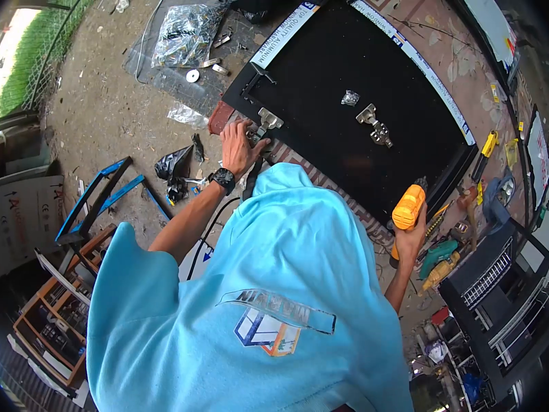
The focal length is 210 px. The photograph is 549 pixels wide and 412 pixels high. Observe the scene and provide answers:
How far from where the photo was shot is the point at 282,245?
0.286 metres

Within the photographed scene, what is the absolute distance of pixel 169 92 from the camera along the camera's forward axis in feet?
1.434

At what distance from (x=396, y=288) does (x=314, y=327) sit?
301 millimetres

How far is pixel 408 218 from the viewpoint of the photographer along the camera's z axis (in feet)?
1.113

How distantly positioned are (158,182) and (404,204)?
1428 mm

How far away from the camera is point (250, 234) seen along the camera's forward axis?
13.15 inches

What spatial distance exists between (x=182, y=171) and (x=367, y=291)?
4.143 feet

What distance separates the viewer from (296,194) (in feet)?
1.217

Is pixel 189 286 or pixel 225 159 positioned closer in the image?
pixel 189 286

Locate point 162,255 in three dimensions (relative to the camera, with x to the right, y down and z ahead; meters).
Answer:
(-0.170, 0.077, 0.283)

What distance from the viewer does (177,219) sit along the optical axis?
1.152 ft

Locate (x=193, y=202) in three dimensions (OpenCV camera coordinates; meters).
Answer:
(-0.159, -0.007, 0.396)

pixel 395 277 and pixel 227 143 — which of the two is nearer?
pixel 395 277

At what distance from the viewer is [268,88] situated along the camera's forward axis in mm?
431

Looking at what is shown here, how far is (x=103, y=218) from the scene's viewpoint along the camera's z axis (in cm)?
135.8

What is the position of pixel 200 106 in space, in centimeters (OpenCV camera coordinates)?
(-18.4, -24.7, 46.0)

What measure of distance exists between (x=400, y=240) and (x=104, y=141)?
1.873 meters

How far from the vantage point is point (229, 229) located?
373 mm

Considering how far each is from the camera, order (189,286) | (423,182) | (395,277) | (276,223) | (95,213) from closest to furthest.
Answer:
1. (189,286)
2. (276,223)
3. (395,277)
4. (423,182)
5. (95,213)

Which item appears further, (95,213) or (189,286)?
(95,213)

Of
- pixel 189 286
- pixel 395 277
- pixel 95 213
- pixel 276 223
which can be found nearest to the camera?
pixel 189 286

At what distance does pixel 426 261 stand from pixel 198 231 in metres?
0.780

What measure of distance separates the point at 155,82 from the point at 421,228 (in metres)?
0.729
